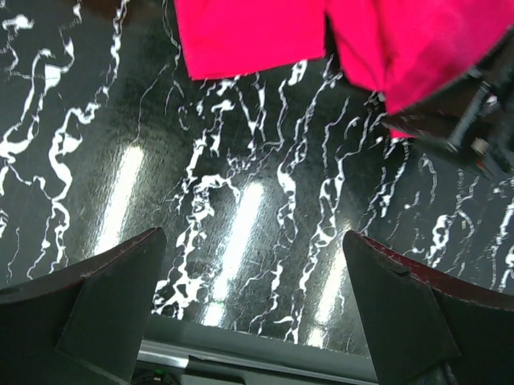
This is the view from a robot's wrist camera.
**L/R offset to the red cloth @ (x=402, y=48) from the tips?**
0.145 m right

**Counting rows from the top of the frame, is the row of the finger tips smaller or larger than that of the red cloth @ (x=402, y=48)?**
larger

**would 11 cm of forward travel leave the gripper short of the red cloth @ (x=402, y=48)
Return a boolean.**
true

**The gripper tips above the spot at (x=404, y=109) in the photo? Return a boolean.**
false

